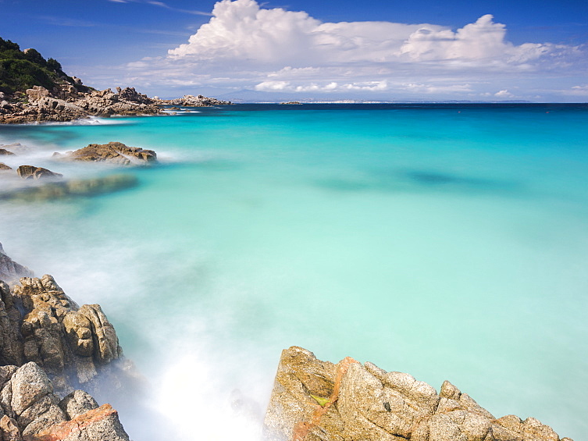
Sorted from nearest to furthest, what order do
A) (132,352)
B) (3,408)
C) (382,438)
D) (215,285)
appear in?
(3,408) → (382,438) → (132,352) → (215,285)

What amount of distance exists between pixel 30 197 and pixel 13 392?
15.3 m

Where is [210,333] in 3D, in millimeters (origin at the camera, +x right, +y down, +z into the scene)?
(-1943, 2603, 8482)

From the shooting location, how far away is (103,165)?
23336mm

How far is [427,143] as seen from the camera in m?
40.6

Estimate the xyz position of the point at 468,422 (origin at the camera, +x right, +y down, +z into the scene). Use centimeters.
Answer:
(194, 225, 429)

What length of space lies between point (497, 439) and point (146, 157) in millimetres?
25941

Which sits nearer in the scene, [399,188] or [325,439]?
[325,439]

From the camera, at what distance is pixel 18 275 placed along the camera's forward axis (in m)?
8.41

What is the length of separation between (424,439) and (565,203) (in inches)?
767

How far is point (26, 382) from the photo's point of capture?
13.3 feet

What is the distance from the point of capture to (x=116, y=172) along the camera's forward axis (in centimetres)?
2241

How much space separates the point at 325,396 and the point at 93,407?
3010 millimetres

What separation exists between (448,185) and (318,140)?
22.8 m

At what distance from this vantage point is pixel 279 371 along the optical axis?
5854mm

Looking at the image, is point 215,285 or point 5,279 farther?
point 215,285

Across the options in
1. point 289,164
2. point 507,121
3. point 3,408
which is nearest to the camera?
point 3,408

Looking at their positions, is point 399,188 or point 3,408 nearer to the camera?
point 3,408

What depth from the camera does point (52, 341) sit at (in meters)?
5.72

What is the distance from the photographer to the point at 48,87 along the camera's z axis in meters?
72.1

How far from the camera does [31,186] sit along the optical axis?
1774cm

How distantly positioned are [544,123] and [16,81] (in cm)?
9132

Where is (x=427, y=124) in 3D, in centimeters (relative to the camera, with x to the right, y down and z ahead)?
(2206, -1605, 6317)
